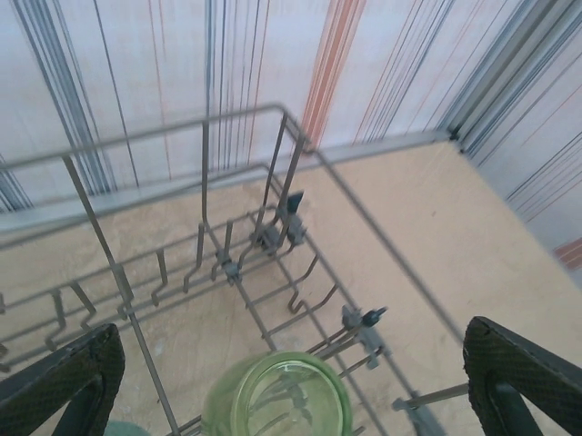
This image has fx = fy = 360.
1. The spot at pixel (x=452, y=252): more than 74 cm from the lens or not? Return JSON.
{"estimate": false}
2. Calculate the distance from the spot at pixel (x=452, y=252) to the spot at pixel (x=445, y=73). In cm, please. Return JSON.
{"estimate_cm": 25.3}
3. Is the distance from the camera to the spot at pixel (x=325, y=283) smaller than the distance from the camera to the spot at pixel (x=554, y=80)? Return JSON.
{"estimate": true}
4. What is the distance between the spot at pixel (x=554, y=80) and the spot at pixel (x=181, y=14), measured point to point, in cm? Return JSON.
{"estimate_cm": 48.5}
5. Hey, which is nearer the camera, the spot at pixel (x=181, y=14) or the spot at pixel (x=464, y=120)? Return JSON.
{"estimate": "spot at pixel (x=181, y=14)"}
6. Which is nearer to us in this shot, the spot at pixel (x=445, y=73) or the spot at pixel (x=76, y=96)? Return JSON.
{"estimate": "spot at pixel (x=76, y=96)"}
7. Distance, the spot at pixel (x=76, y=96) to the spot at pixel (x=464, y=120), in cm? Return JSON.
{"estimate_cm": 55.3}
